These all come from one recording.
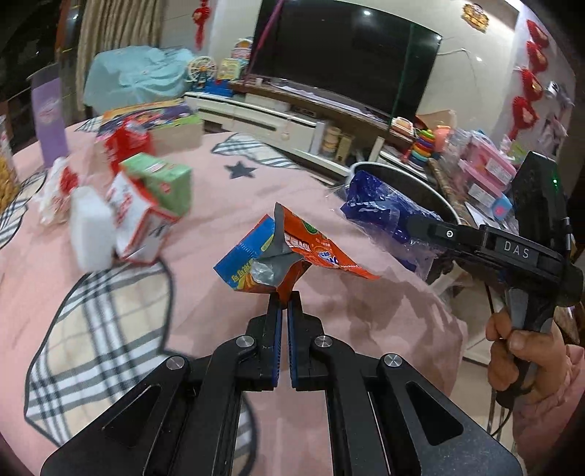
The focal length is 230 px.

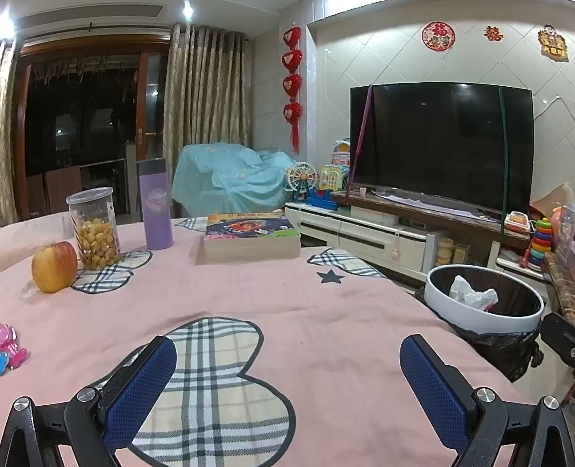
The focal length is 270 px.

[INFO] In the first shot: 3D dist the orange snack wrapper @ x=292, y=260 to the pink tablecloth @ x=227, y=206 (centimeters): 15.9
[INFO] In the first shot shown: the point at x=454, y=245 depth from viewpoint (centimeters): 12.8
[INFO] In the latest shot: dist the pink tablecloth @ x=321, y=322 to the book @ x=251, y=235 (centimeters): 24.1
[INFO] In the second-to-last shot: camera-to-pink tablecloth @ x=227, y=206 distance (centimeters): 24.0
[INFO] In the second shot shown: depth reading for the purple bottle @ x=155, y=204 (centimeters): 52.8
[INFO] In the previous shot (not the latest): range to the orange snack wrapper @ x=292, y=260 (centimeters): 10.2
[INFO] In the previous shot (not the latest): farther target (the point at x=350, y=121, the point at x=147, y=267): point at x=350, y=121
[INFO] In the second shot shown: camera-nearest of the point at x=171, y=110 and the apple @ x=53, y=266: apple @ x=53, y=266
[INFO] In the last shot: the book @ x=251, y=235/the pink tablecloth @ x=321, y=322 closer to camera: pink tablecloth
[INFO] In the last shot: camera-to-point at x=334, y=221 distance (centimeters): 180.2
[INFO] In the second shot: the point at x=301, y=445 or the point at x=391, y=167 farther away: point at x=391, y=167
